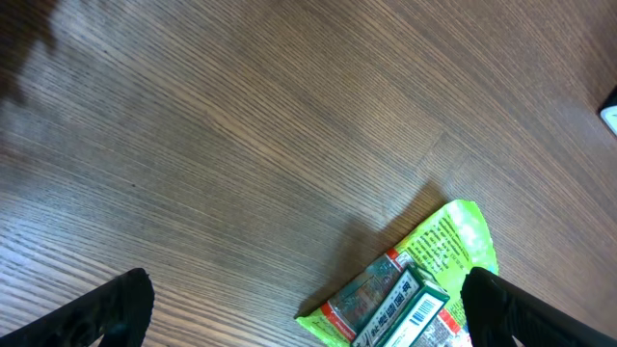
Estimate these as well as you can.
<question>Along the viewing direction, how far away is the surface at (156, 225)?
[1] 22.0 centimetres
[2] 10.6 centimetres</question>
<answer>1</answer>
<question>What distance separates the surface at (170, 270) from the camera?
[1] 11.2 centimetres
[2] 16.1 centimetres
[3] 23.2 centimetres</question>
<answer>3</answer>
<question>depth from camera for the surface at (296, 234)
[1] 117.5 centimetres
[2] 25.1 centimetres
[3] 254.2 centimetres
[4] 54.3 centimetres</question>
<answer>2</answer>
